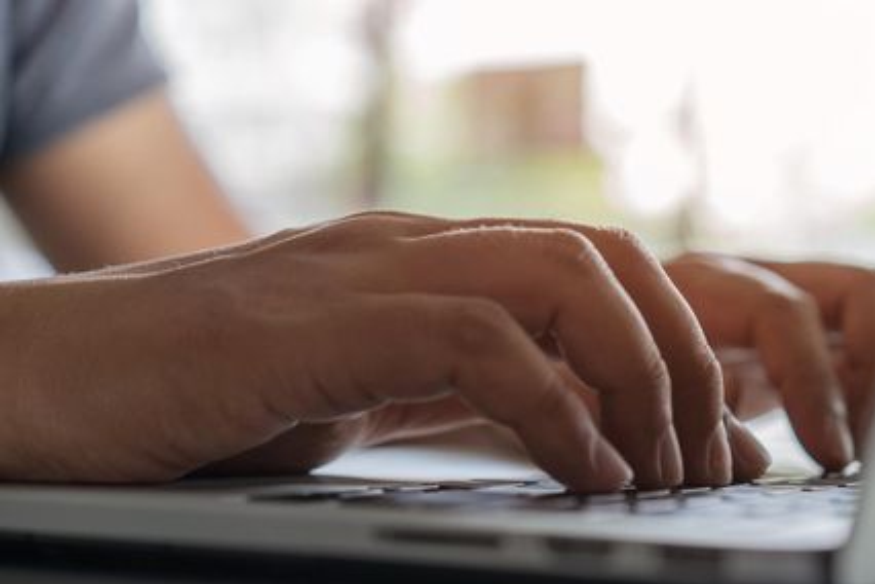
[INFO] the laptop keyboard at (582, 504) → the spot at (514, 552) length: 0.04 metres
[INFO] the laptop keyboard distance from viewpoint: 0.45 metres
[INFO] the spot at (202, 332) vs the spot at (514, 552) farther: the spot at (202, 332)
